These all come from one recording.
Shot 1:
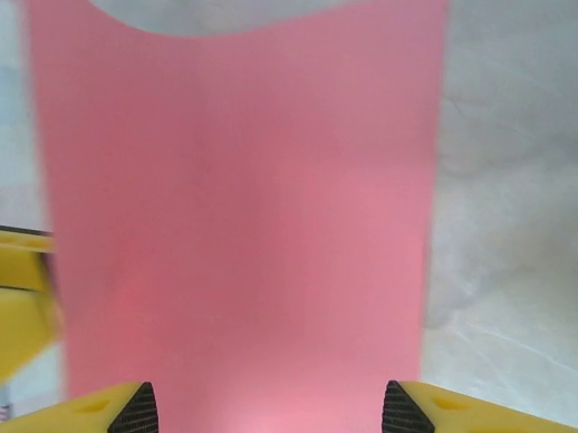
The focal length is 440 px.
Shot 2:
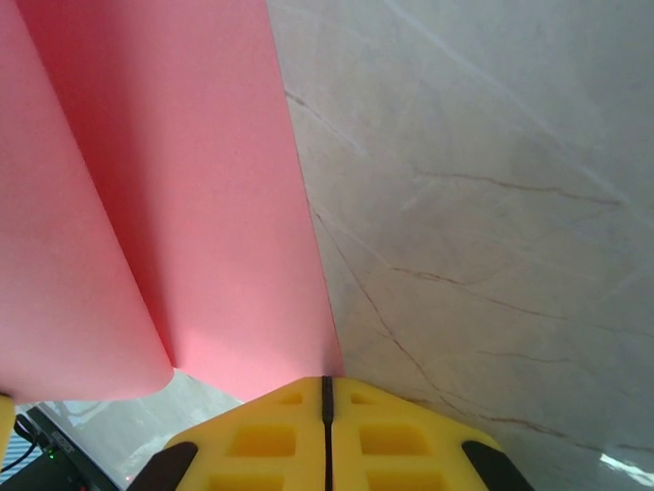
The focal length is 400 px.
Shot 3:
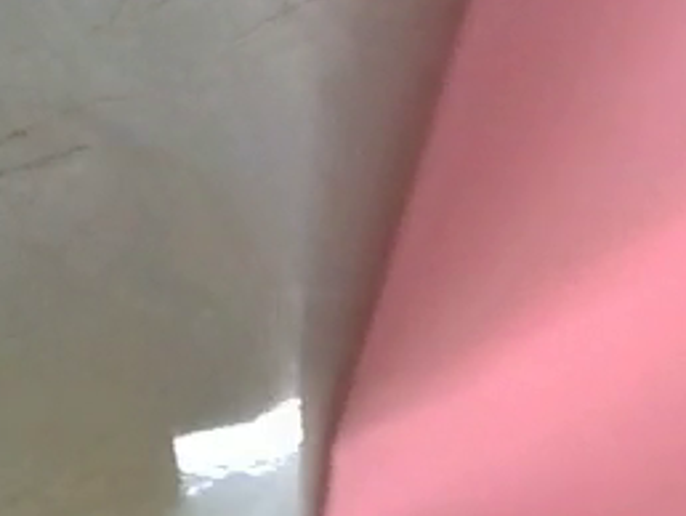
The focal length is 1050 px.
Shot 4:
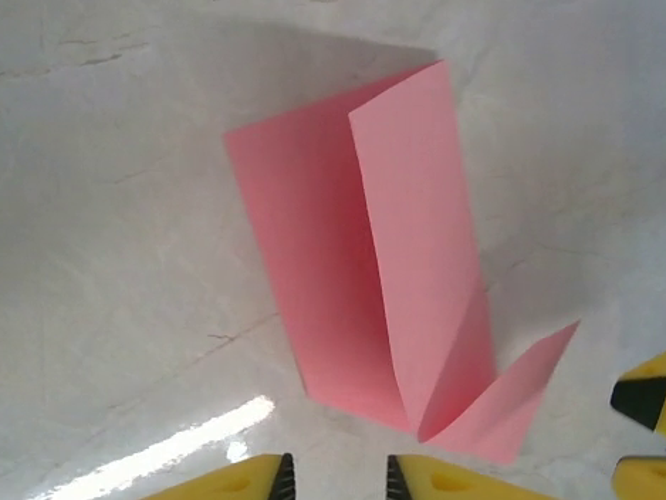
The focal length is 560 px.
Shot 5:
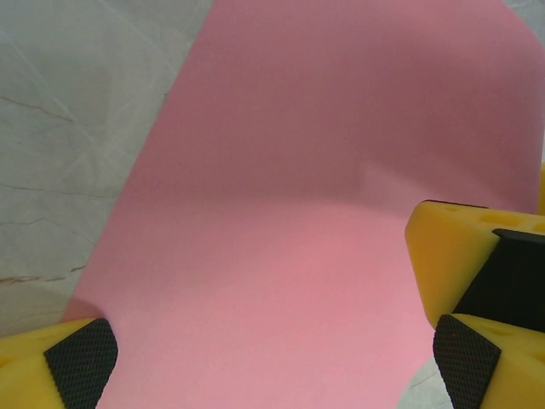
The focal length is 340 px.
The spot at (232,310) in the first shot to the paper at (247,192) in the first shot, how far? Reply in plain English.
Estimated: 55 millimetres.
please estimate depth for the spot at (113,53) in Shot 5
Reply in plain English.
77 millimetres from the camera.
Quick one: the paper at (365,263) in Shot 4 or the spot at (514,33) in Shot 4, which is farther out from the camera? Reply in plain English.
I'd go with the spot at (514,33) in Shot 4.
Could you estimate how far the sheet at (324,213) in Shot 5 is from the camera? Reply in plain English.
Looks like 126 millimetres.
